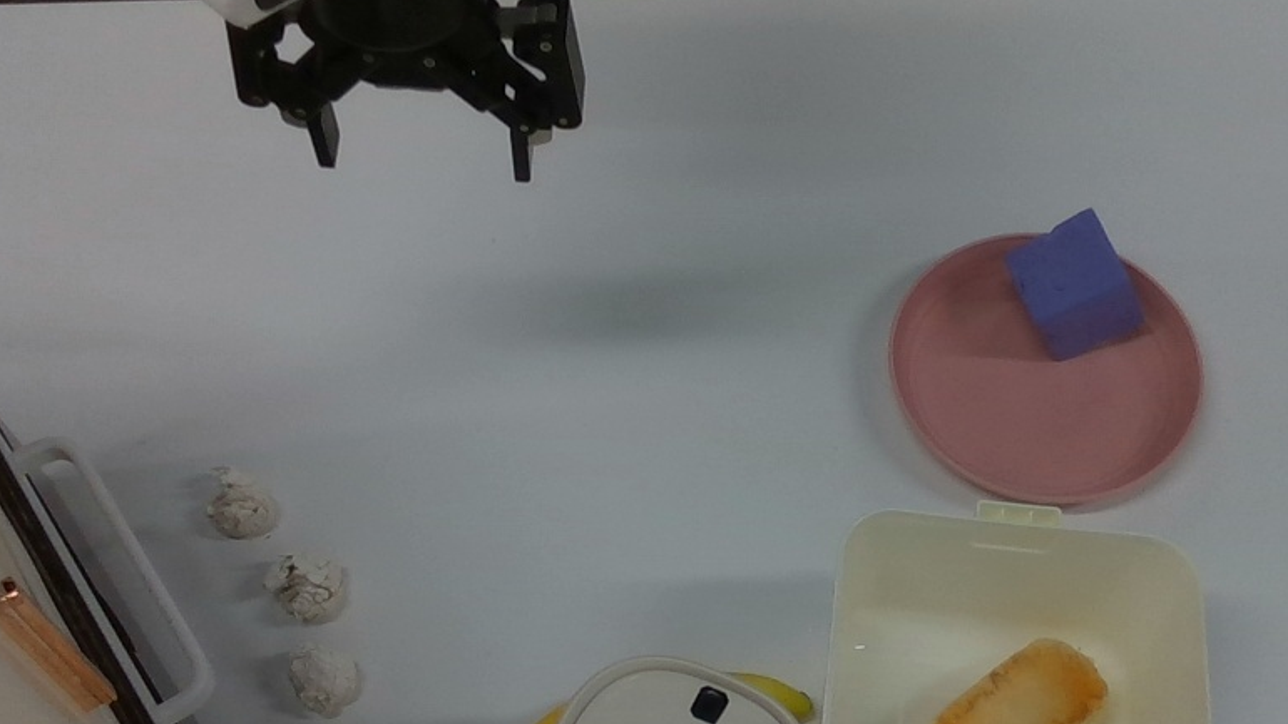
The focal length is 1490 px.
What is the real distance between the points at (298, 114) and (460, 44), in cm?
9.5
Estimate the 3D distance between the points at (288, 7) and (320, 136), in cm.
7.6
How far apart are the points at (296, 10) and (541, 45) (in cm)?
10.4
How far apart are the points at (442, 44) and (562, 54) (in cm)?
5.2
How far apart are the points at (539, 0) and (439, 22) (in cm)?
5.3
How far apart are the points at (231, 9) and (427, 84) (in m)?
0.140
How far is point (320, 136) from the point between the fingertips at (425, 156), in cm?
5.1
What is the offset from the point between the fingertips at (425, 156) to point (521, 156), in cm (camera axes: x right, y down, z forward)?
4.9, 0.5, -2.0
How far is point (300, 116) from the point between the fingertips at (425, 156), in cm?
6.2
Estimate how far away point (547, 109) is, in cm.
66.8
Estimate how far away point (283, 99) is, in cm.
67.8
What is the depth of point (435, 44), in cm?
63.5
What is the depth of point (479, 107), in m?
0.662
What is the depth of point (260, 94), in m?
0.668
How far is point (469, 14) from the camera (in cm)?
62.0
